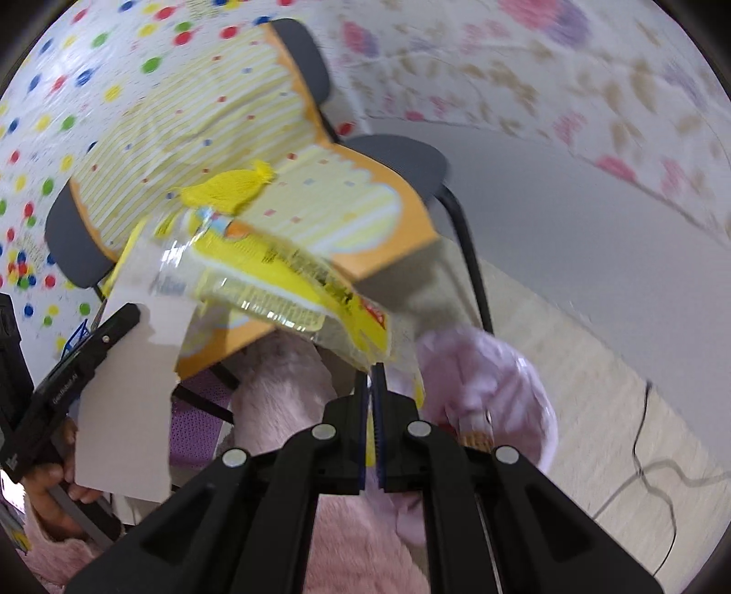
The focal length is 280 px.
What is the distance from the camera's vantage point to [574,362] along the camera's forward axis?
0.52 metres

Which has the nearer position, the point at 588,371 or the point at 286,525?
the point at 286,525

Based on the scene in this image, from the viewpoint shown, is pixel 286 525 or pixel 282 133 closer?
pixel 286 525

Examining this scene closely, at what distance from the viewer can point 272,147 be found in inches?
19.52

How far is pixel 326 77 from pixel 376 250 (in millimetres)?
449

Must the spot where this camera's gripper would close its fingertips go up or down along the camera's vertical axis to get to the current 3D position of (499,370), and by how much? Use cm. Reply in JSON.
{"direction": "down", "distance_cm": 4.4}

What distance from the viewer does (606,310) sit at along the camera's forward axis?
1.481 feet

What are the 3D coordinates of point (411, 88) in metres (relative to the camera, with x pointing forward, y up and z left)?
(0.512, 0.522, -0.112)

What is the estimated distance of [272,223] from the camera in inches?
13.42

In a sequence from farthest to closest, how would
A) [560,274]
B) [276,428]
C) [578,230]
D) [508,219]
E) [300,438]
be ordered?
[508,219]
[560,274]
[578,230]
[276,428]
[300,438]

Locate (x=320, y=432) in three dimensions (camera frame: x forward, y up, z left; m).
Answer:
(0.075, -0.036, 0.013)

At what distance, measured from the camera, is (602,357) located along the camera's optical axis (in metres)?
0.49

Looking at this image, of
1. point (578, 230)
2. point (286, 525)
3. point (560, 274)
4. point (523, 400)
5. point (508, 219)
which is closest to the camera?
point (286, 525)

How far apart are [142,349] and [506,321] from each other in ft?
2.36

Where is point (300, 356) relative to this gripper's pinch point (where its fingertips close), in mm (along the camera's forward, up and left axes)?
(306, -39, 103)

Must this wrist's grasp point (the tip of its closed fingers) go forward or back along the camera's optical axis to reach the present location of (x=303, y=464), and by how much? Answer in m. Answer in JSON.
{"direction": "back", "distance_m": 0.068}

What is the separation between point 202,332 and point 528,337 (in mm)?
668

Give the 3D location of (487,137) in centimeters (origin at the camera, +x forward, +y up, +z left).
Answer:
(46.1, 35.2, -25.2)

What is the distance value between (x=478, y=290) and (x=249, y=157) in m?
0.51

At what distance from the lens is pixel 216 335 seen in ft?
0.90

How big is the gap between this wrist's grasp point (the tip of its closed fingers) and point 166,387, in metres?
0.16

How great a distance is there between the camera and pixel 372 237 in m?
0.27

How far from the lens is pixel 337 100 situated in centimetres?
70.2

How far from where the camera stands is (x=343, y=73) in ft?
2.08

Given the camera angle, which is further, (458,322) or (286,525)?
(458,322)

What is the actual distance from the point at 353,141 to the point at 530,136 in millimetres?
326

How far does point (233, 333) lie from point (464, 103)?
1.918 ft
